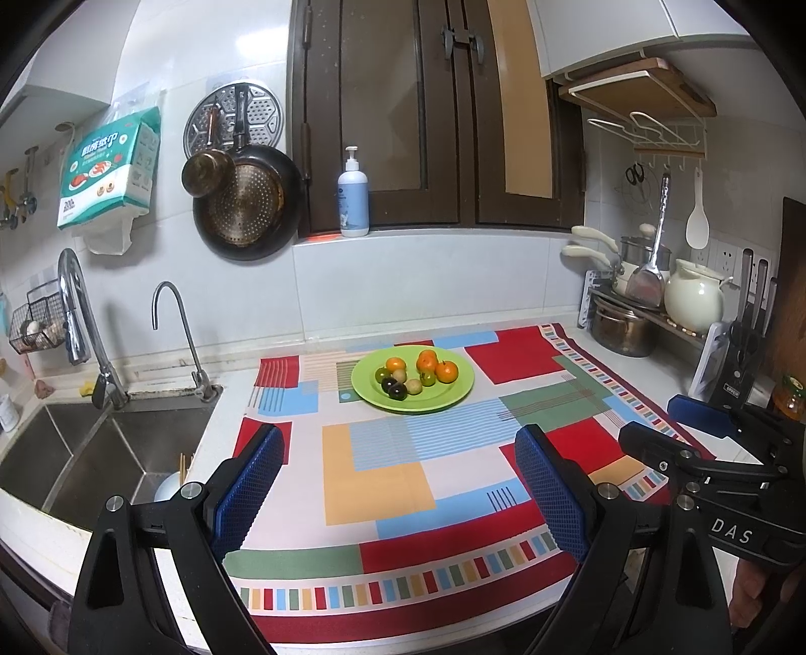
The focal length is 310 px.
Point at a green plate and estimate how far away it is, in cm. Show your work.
Position in the image: (438, 396)
Edges: (351, 378), (473, 378)
Apparent size = 473 - 351 = 122 px
Real size ~ 21.5 cm
Depth = focal length * real size / apparent size = 310 * 21.5 / 122 = 54.6 cm
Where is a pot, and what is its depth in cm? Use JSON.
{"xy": [630, 335], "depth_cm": 58.2}
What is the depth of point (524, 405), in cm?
47.6
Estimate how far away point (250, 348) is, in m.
0.61
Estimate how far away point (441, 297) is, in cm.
66.5
